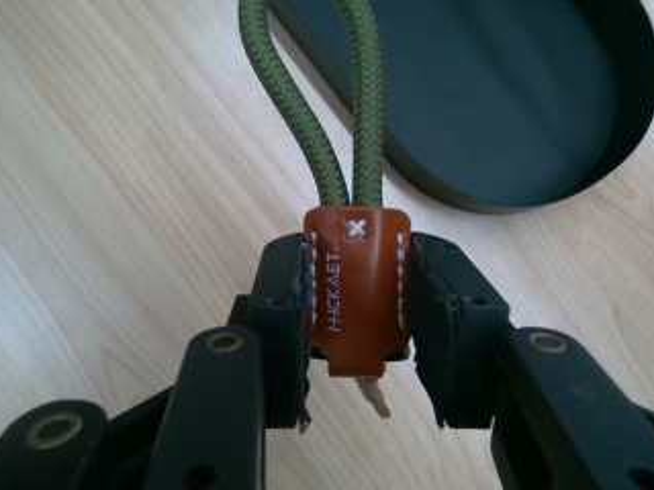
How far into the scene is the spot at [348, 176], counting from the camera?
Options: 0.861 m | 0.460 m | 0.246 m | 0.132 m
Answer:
0.246 m
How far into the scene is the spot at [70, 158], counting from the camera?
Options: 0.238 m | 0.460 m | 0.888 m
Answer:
0.238 m
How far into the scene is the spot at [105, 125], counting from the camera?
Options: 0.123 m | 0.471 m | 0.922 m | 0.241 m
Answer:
0.241 m
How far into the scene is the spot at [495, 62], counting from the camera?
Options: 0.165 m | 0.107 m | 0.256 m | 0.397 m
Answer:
0.256 m
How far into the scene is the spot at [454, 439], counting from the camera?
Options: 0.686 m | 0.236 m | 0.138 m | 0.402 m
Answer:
0.236 m
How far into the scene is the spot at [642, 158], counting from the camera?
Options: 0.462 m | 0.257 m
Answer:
0.257 m
